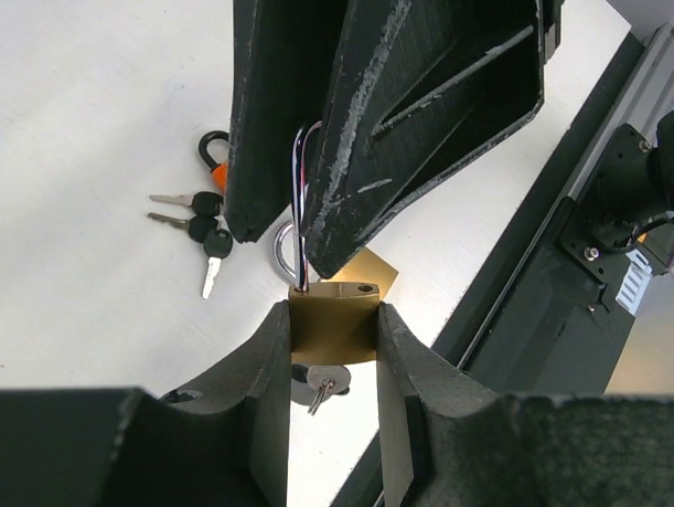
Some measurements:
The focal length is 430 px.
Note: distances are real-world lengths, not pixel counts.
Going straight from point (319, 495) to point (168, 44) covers 378 millimetres.
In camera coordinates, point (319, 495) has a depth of 314 millimetres.
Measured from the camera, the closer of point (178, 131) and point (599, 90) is point (178, 131).
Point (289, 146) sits 131 millimetres from the camera.
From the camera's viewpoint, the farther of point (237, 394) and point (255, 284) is point (255, 284).
